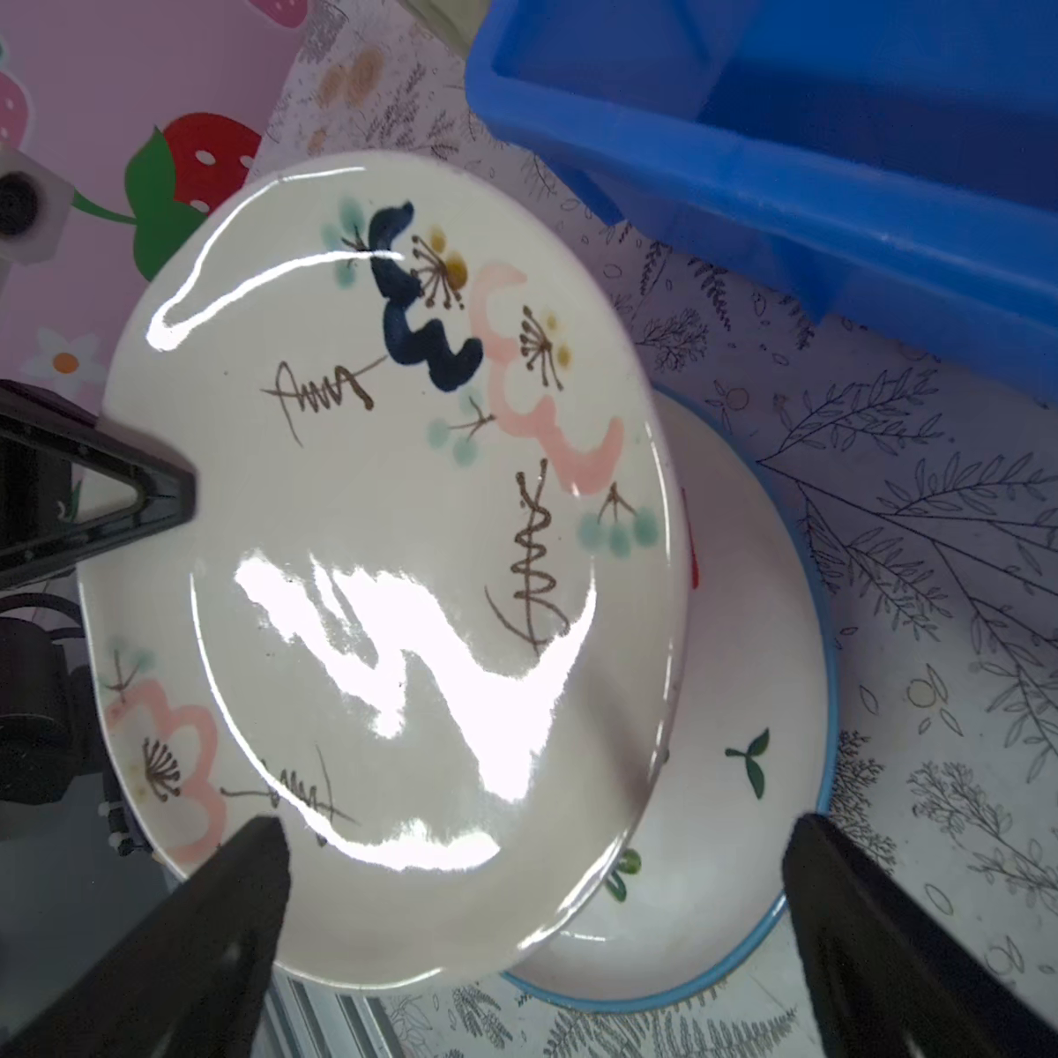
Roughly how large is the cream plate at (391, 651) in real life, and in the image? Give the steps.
Real size ≈ 18.9 cm
Edge pixels: (322, 159), (446, 975)
Apparent size = sqrt((446 - 322)^2 + (975 - 159)^2) = 825 px
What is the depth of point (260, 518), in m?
0.19
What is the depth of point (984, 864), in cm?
16.2
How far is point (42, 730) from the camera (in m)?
0.32
